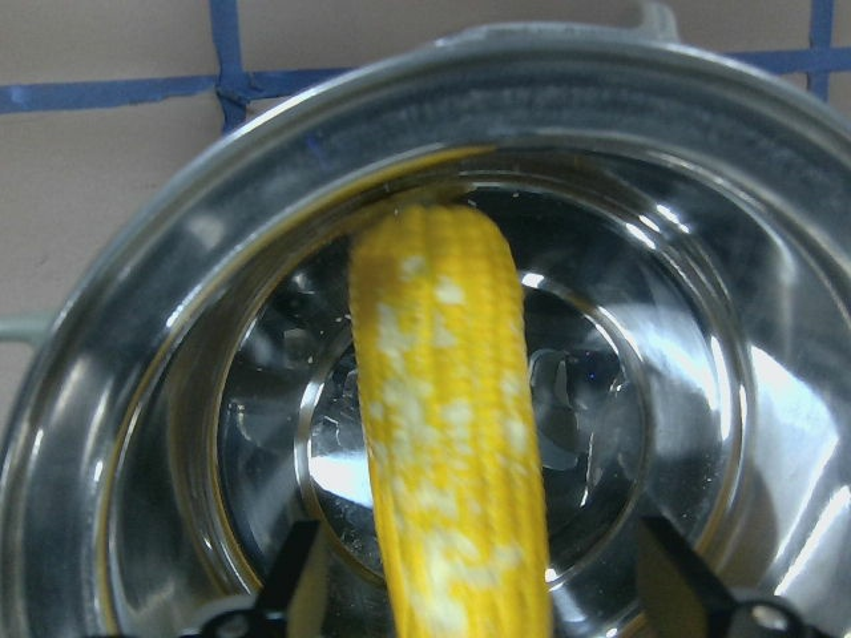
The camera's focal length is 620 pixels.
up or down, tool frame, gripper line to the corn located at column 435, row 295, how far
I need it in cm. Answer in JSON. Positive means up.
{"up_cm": 6}
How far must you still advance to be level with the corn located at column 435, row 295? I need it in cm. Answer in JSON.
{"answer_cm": 1}
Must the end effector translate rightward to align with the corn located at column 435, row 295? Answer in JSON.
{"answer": false}
